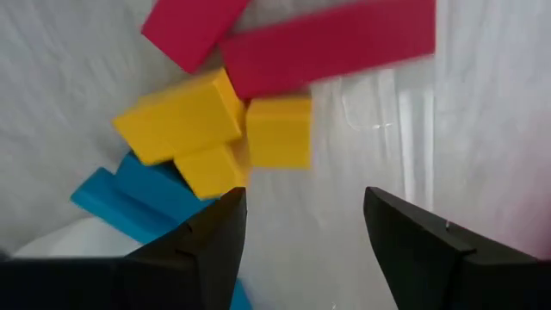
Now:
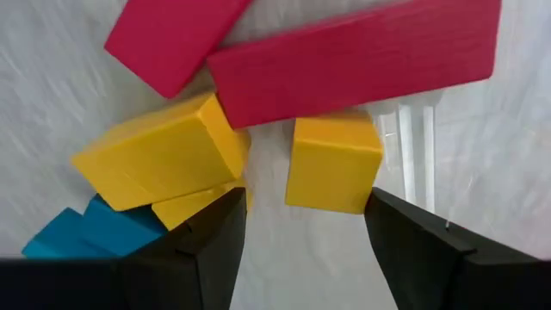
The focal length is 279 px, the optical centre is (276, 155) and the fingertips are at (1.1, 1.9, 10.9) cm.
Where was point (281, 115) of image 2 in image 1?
[277, 85]
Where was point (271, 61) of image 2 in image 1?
[269, 44]
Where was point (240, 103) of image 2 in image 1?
[245, 77]
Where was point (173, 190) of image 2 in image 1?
[192, 146]
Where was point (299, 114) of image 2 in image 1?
[290, 84]
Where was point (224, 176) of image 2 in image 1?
[233, 135]
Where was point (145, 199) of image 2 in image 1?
[169, 153]
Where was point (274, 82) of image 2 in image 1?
[271, 59]
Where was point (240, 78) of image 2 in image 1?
[245, 57]
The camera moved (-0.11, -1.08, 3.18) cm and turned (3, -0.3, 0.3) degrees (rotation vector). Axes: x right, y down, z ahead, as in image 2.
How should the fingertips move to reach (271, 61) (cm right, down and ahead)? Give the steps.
Match in image 1: (269, 44)
Lens distortion: small
Without the rotation = (269, 44) rotated by (-3, 0.3, -0.3) degrees = (270, 61)
Disparity in x = 270 - 271 = -1 px, too small to triangulate
Depth ≈ 9.4 cm
Right of the camera = (x - centre x) × depth / focal length = (271 - 276) × 9.4 / 279 = -0.2 cm
Down from the camera = (y - centre y) × depth / focal length = (61 - 155) × 9.4 / 279 = -3.2 cm
Offset = (right, down, depth) - fingertips = (-0.2, -3.2, 9.4) - (1.1, 1.9, 10.9) = (-1.3, -5.1, -1.5) cm
Between the fingers? no
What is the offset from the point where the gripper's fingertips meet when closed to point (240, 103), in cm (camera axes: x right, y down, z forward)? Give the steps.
Match in image 1: (245, 77)
Lens distortion: small
Without the rotation = (245, 77) rotated by (-3, 0.3, -0.3) degrees = (247, 93)
Disparity in y = 93 - 103 = -10 px
Pixels from centre = 93 - 155 = -62 px
Depth = (focal length × move down - pixels from centre × move ahead) / disparity = (279 × (-1.08) - (-62) × 3.18) / (-10) = (-301.32 - (-197.16)) / (-10) = -104.16 / (-10) = 10.4 cm
Right of the camera = (x - centre x) × depth / focal length = (240 - 276) × 10.4 / 279 = -1.3 cm
Down from the camera = (y - centre y) × depth / focal length = (103 - 155) × 10.4 / 279 = -1.9 cm
Offset = (right, down, depth) - fingertips = (-1.3, -1.9, 10.4) - (1.1, 1.9, 10.9) = (-2.4, -3.8, -0.5) cm
Between the fingers? no
